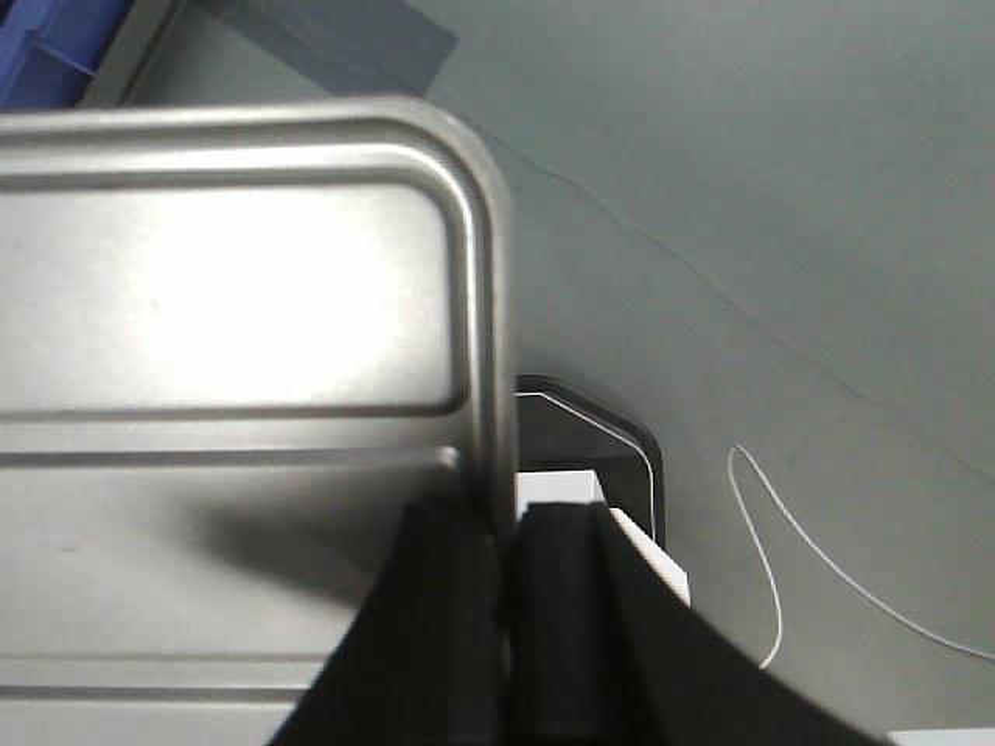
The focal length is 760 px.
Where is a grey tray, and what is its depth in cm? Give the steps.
Position in the image: (254, 345)
Edge pixels: (241, 109), (261, 698)
Apparent size = √((261 − 241)² + (698 − 109)²) = 589 px
True size ≈ 9.4 cm
Distance from the camera = focal length × true size / apparent size = 760 × 9.4 / 589 = 12.1 cm
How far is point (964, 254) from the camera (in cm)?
95.1
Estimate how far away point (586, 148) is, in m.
0.913
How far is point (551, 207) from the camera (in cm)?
92.7
